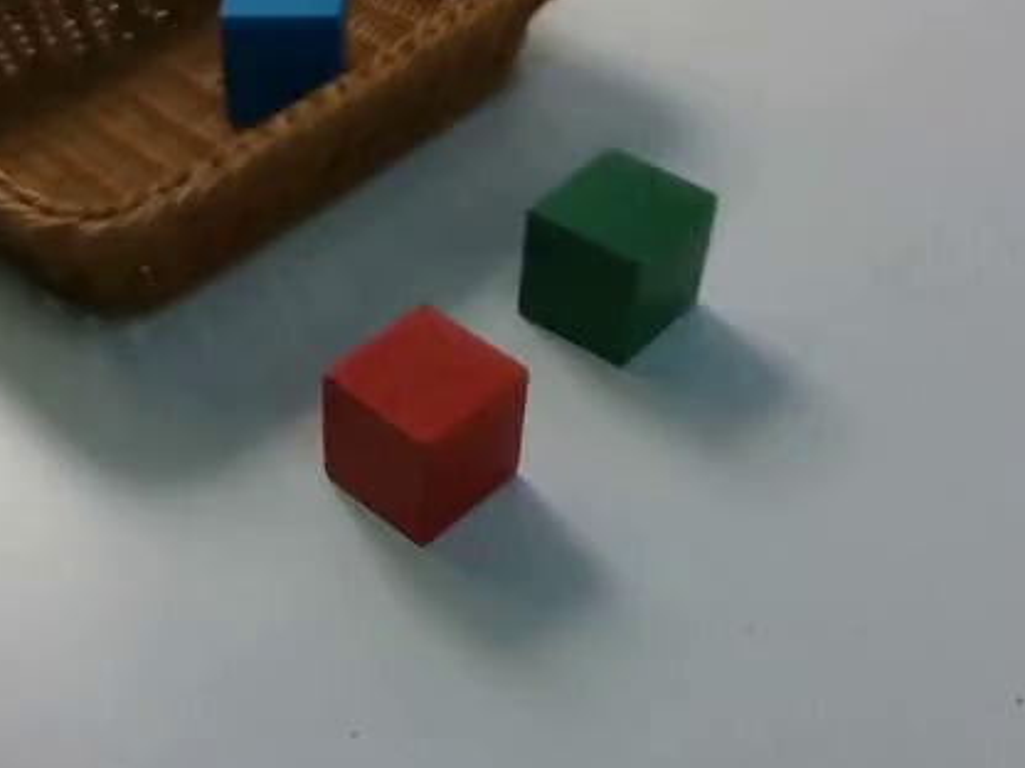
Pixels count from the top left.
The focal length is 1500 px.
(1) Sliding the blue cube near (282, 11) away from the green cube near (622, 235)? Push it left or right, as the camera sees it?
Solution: Left.
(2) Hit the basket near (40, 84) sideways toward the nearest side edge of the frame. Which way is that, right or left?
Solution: Left.
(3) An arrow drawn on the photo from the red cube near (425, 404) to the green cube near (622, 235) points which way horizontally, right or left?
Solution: Right.
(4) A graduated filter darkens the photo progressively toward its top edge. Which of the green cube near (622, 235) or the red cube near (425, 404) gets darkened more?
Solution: The green cube.
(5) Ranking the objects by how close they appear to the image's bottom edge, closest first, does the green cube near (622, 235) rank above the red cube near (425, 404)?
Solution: No.
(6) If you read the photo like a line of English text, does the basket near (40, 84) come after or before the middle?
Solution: Before.
